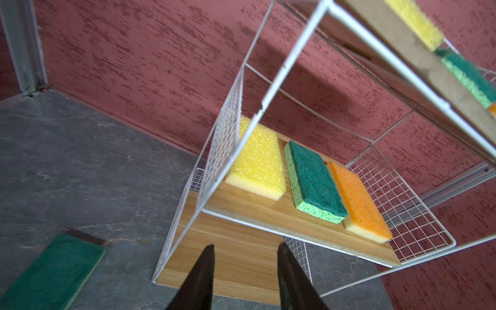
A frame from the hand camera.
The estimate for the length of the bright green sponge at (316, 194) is 12.2 cm.
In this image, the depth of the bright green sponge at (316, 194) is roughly 22.4 cm.
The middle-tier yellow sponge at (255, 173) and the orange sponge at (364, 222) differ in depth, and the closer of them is the middle-tier yellow sponge.
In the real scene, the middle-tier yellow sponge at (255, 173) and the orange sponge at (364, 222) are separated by 16.8 cm, point to point.
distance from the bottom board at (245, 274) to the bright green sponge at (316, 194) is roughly 25.9 cm
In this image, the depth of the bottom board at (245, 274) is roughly 37.2 cm.
